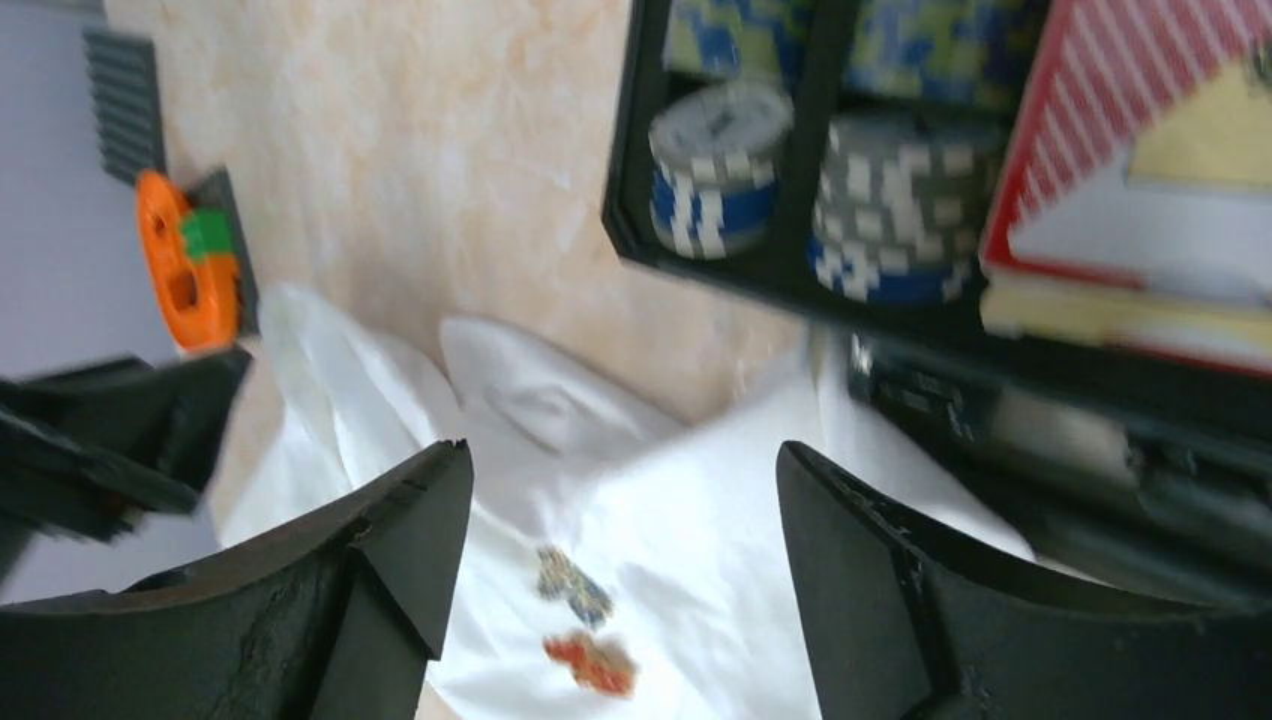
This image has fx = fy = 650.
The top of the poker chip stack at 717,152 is six centimetres above the table.
